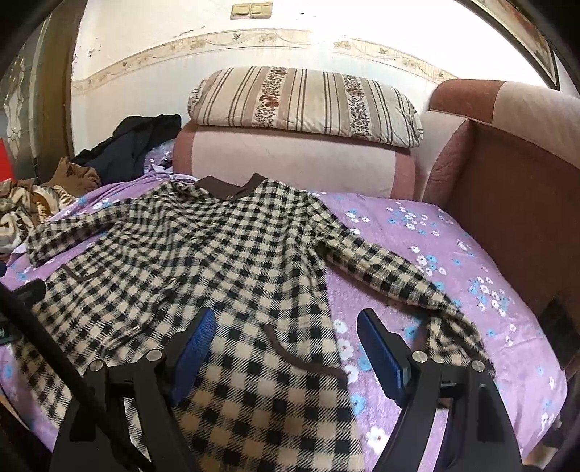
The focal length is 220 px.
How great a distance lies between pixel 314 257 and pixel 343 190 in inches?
15.01

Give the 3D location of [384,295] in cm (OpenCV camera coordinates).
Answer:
(14.0, 6.4, 29.5)

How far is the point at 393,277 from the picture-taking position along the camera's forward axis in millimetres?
270

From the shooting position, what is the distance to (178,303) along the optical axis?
23.4 cm

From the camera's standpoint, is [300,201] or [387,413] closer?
[387,413]

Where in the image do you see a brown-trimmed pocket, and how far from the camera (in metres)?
(305,363), 0.185 metres

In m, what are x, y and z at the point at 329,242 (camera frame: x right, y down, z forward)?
(0.062, -0.012, 0.318)

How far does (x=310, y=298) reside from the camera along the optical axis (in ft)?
0.816

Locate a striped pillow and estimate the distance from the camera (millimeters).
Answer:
(308, 105), 544 millimeters

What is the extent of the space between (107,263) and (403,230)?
58.2cm

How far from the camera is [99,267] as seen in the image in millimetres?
265

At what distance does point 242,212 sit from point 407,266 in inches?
12.52

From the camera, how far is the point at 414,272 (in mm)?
291

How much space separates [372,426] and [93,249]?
0.479 m

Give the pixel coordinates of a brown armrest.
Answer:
(515, 203)

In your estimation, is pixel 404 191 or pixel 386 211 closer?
pixel 386 211

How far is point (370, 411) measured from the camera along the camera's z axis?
159 millimetres

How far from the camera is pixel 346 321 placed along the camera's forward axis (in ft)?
0.849

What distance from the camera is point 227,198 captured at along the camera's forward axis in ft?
1.541

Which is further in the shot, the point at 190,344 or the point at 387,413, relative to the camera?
the point at 387,413
